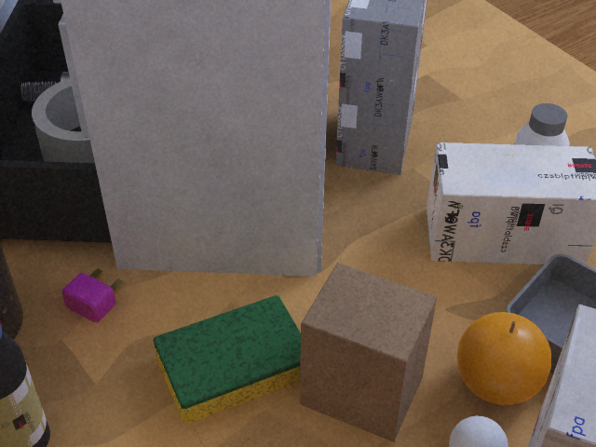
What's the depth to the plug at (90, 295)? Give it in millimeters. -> I'd say 680 millimeters.
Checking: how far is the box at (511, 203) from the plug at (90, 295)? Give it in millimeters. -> About 343 millimeters, straight-line.
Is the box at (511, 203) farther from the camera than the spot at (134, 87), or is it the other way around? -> That's the box at (511, 203).
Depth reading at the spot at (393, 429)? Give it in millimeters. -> The depth is 604 millimeters.
